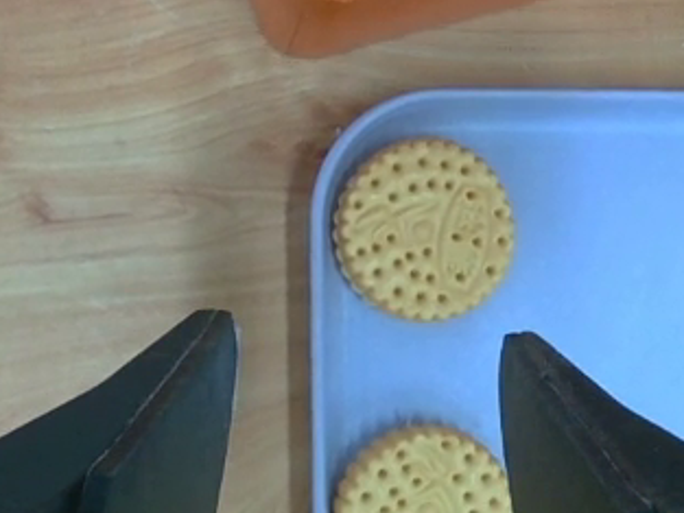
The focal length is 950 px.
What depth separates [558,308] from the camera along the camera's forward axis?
26.1 cm

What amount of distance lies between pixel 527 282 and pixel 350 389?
0.06 meters

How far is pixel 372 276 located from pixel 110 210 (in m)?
0.07

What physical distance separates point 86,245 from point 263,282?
0.05 m

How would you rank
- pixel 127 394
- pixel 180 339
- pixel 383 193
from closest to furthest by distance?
1. pixel 127 394
2. pixel 180 339
3. pixel 383 193

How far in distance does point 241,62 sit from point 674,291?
0.448 ft

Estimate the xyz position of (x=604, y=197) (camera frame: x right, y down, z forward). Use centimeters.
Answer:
(7.4, -1.7, 26.3)

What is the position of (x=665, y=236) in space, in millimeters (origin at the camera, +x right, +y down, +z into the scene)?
(92, -6, 265)

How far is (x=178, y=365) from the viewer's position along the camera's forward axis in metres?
0.12

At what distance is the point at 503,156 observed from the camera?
0.26 meters

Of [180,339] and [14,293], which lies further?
[14,293]

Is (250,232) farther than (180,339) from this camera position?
Yes

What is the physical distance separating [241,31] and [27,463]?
0.18m

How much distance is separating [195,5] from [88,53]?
3.1cm

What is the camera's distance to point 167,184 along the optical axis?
0.25 metres

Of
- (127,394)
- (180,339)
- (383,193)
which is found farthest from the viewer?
(383,193)

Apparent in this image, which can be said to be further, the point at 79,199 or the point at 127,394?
the point at 79,199

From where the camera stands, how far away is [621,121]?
263 mm

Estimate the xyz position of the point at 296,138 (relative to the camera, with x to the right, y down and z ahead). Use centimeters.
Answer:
(-1.2, -3.2, 25.4)

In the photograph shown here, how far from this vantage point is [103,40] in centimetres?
24.8

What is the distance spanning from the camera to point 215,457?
13.4cm

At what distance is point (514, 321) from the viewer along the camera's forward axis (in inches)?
10.23

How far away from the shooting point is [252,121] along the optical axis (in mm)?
253
